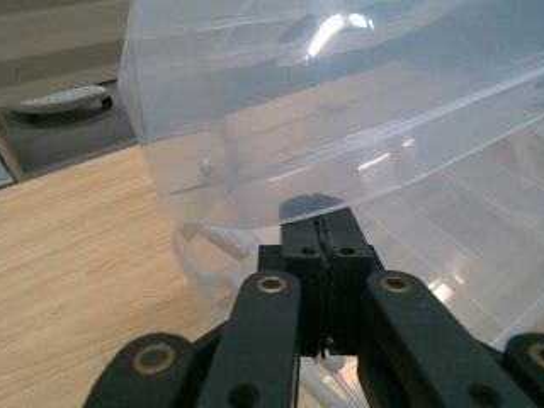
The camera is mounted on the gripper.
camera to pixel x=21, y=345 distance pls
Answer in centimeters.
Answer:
27.9 cm
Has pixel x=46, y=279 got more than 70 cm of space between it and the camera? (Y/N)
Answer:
N
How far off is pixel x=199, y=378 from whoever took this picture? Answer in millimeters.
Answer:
61 mm
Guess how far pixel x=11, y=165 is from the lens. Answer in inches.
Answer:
49.5 in
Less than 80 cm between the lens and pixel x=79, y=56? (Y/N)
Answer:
N
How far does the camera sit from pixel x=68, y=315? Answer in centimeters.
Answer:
29.9 cm
